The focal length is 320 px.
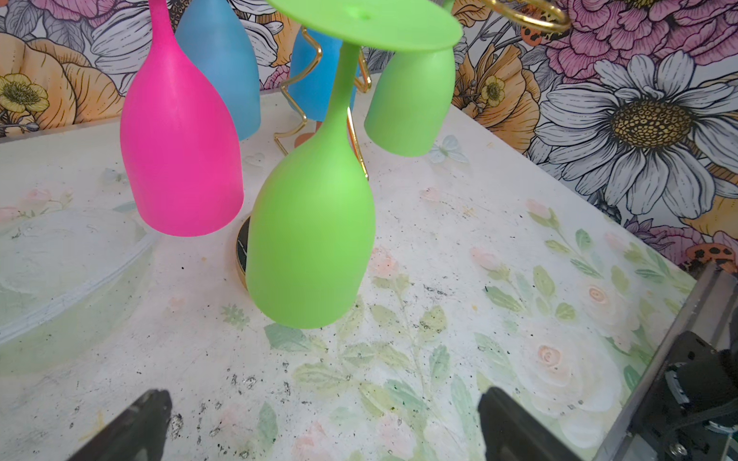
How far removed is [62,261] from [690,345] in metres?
0.785

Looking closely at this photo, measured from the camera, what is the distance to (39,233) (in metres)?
0.329

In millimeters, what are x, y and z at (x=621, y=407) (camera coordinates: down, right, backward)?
(186, 280, -410)

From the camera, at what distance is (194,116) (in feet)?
0.599

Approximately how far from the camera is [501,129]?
82.5 cm

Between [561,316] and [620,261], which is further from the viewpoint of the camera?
[620,261]

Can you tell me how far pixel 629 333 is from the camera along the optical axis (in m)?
0.486

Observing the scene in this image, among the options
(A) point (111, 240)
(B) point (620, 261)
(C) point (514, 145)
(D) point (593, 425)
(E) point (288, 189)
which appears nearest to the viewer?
(E) point (288, 189)

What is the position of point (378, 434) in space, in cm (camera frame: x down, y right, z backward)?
(18.1, 0.6, -31.3)

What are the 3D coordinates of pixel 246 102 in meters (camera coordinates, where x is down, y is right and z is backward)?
(-0.113, -0.116, -0.288)

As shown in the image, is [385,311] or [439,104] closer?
[439,104]

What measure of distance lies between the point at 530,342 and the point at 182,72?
45.2cm

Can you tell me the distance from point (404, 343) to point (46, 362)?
35.6cm

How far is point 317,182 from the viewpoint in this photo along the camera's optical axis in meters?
0.152

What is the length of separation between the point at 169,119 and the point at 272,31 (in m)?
0.534

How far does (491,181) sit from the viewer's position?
2.077ft

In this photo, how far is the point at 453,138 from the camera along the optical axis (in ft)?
2.292

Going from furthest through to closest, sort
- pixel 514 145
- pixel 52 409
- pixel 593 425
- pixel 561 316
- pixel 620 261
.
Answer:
1. pixel 514 145
2. pixel 620 261
3. pixel 561 316
4. pixel 593 425
5. pixel 52 409

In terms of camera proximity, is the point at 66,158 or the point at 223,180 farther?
the point at 66,158

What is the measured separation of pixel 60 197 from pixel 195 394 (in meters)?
0.311

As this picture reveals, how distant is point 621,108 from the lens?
2.149ft

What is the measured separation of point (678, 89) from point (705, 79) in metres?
0.030

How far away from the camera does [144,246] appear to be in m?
0.357
